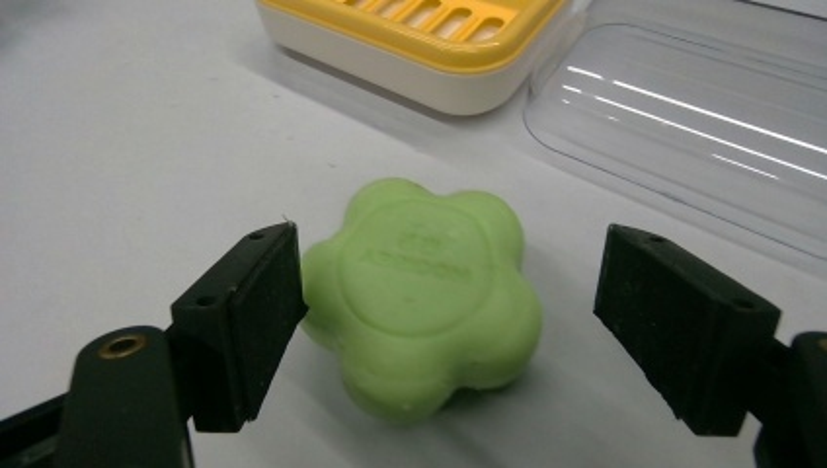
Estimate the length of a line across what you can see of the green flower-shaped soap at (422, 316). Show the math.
Real span ≈ 6.2 cm
Edges: (388, 177), (444, 402)
Apparent span = √((444 - 388)² + (402 - 177)²) = 232 px
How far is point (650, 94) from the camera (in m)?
0.18
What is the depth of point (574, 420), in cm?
11.7
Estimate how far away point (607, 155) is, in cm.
16.4
